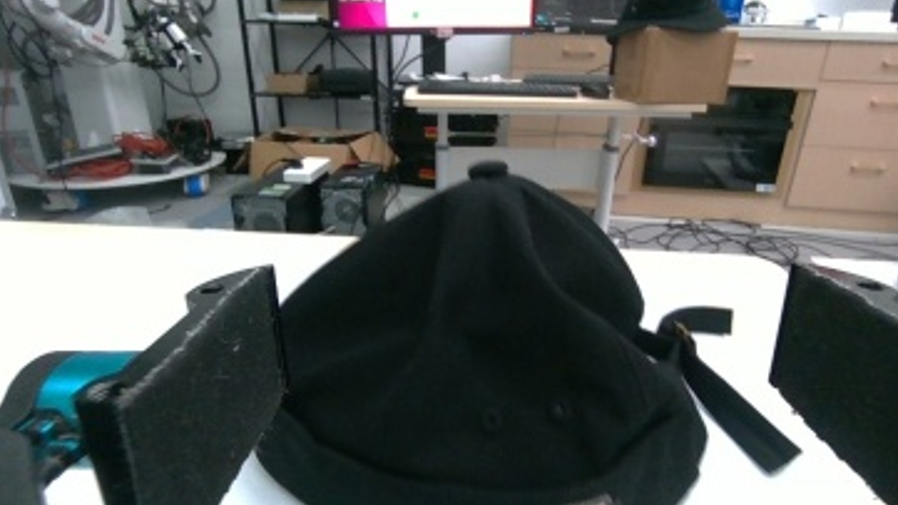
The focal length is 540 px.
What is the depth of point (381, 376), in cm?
18.8
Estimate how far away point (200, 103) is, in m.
3.180
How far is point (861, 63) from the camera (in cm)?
224.8
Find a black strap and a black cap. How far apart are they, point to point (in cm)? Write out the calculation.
Black strap: pixel (670, 347), depth ≈ 27.3 cm
Black cap: pixel (483, 431), depth ≈ 17.5 cm
Difference in the image plane ≈ 9.7 cm
Depth difference = 27.3 - 17.5 = 9.8 cm
Straight-line distance = √(difference in the image plane² + depth difference²) = √(9.7² + 9.8²) = 13.8 cm
